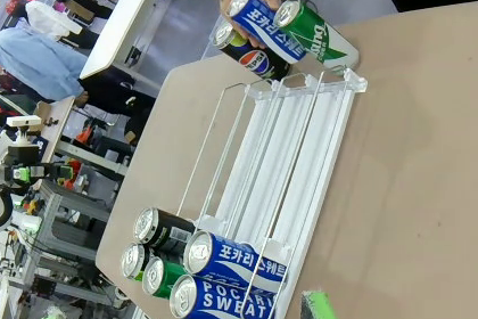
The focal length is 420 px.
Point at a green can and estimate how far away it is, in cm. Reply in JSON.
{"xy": [163, 275], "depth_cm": 52.3}
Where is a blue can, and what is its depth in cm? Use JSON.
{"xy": [213, 258], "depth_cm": 45.7}
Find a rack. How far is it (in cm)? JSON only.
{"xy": [277, 178], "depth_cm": 61.4}
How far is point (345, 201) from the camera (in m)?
0.510
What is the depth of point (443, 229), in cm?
39.0
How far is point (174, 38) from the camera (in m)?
3.791
